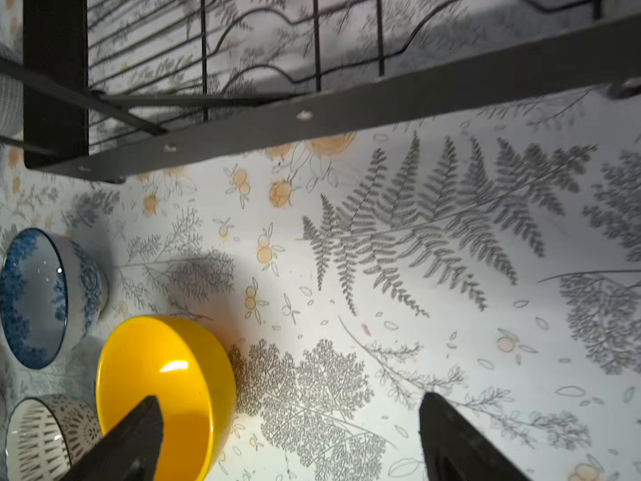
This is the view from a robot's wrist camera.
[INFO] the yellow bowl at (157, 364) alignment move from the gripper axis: 0.110 meters left, 0.109 meters down.
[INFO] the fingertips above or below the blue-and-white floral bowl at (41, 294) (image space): Below.
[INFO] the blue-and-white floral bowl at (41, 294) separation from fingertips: 0.338 meters.
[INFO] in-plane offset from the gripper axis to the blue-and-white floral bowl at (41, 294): 0.260 meters left, 0.099 meters down.
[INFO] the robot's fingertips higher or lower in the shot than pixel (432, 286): Lower.
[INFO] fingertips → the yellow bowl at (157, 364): 0.193 meters.
